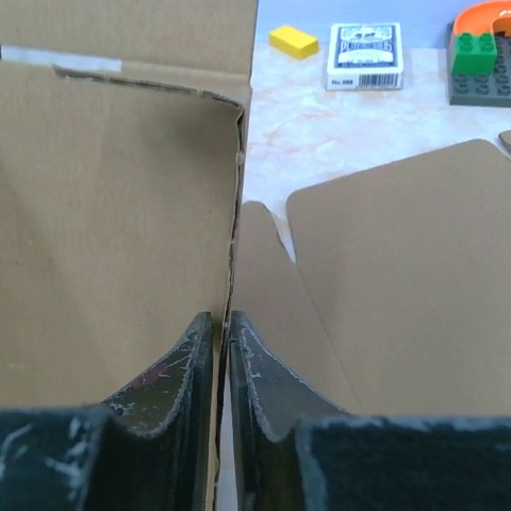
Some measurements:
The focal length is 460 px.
required lateral move for the yellow block:
Right
distance from camera to the yellow block:
18.4 inches
the cardboard near <435, 263> fingertip range:
7.5 inches
forward TCP travel left to the box near <364, 68>:
12.2 inches
end effector lateral offset to the box near <364, 68>:
Right 4.7 inches
